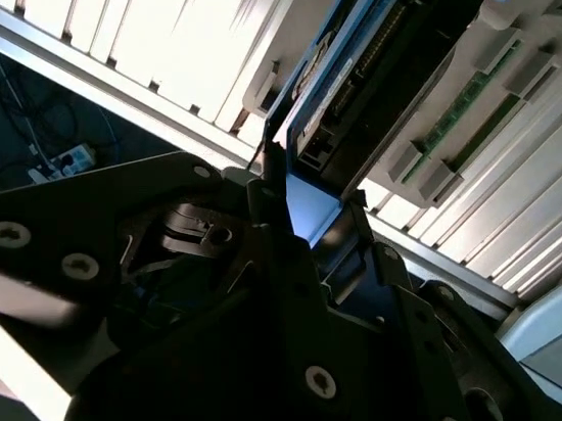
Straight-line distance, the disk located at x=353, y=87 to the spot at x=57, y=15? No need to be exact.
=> approximately 303 mm
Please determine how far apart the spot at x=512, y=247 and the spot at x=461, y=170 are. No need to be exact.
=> approximately 127 mm
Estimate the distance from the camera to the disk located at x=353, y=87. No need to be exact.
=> approximately 132 mm
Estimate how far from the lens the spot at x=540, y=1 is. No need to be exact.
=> approximately 306 mm
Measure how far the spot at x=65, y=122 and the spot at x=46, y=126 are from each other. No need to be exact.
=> approximately 66 mm
